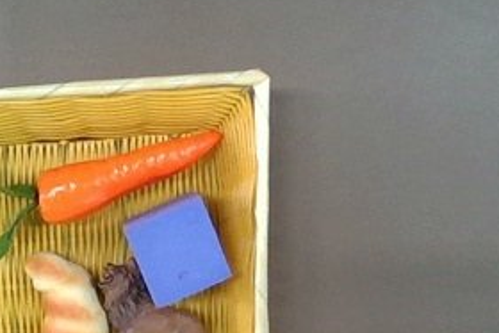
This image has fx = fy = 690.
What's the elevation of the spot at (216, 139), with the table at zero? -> 3.0 centimeters
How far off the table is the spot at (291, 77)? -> 0.0 centimeters
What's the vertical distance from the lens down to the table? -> 54.1 centimeters
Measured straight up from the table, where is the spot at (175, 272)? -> 6.1 centimeters
